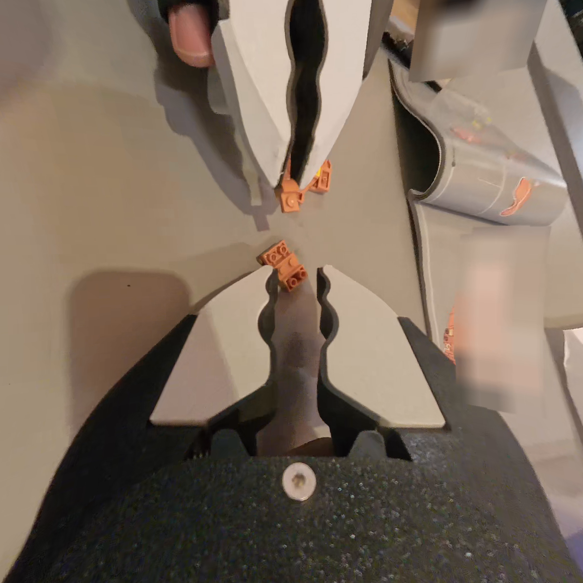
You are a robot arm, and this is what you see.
Which is further into the scene, the surface at <190, 282> or the surface at <237, 582>?
Answer: The surface at <190, 282>, it's more distant.
I want to know how far the surface at <338, 35> is from the camera.
Answer: It's roughly 4.4 in from the lens.
Who's farther from the camera here, the surface at <453, 173> or the surface at <300, 12>?
Answer: The surface at <453, 173> sits farther back.
Which is the closer of the two, the surface at <293, 427> or the surface at <411, 574>?
Answer: That's the surface at <411, 574>.
Please give distance of the surface at <293, 427> from the surface at <453, 173>.
Answer: Close to 7.5 in.
